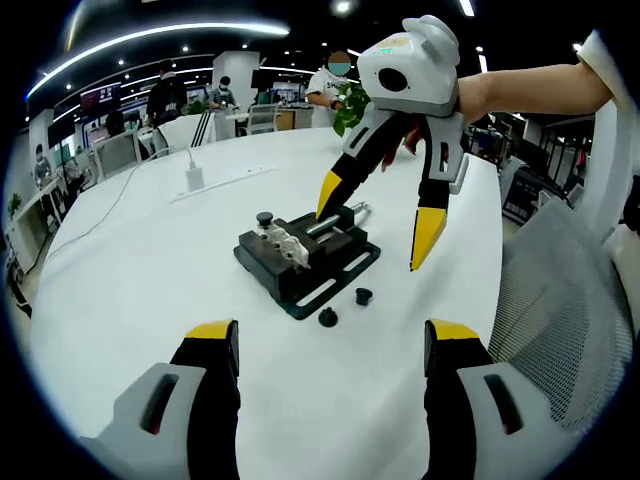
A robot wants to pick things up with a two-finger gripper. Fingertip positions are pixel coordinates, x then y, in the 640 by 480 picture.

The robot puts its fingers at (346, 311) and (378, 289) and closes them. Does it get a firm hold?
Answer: Yes

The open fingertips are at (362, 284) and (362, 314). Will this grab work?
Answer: No

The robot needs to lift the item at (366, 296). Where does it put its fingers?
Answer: [[358, 311], [364, 287]]

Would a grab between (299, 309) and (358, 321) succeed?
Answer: No

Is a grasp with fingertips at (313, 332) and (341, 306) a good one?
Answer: Yes

